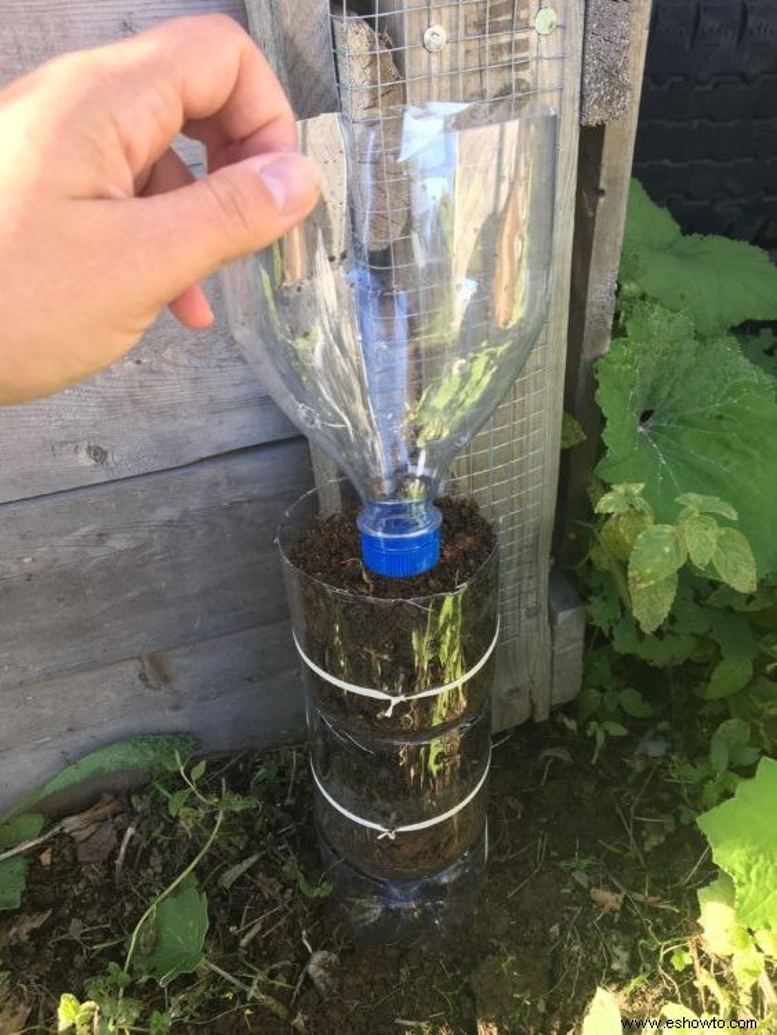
how long is the inverted plastic bottle @ column 405, row 300
Answer in a sentence.

It's about 18.4 centimeters long.

Can you estimate how wide the inverted plastic bottle @ column 405, row 300 actually is? Tell me briefly.

Roughly 12.2 centimeters.

Please give distance of the blue bottle cap @ column 400, row 552 from the inverted plastic bottle @ column 405, row 300. Answer in a sentence.

I'd say 10.0 centimeters.

So how long's the blue bottle cap? Answer in a sentence.

It's about 3.1 centimeters long.

